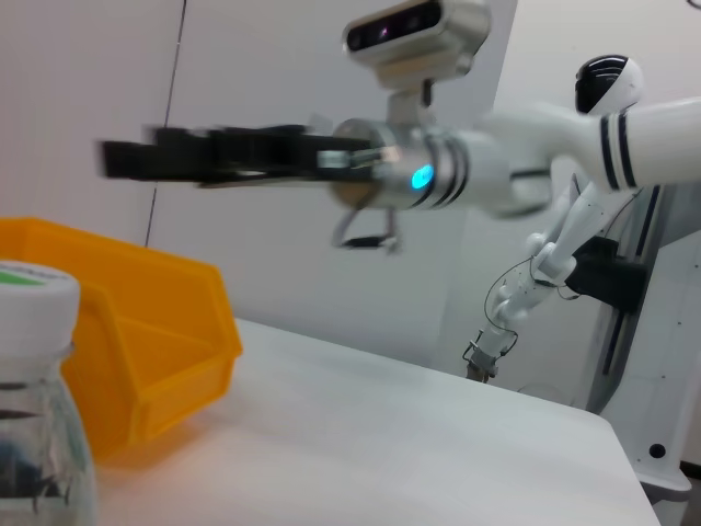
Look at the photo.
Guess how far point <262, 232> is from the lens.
Approx. 85.9 centimeters.

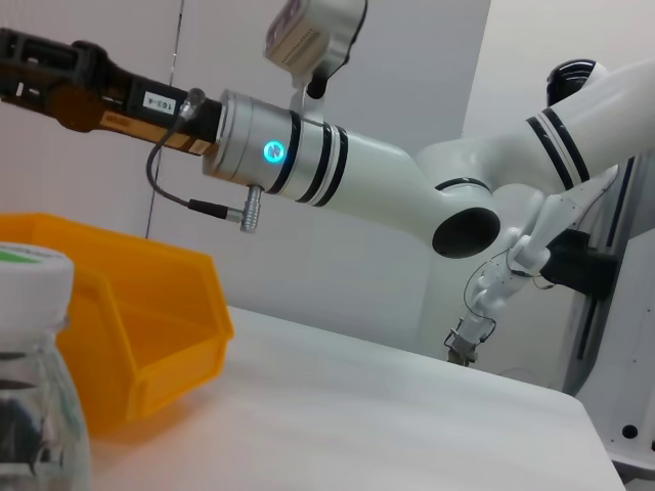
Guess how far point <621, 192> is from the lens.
Approx. 181.9 centimeters.

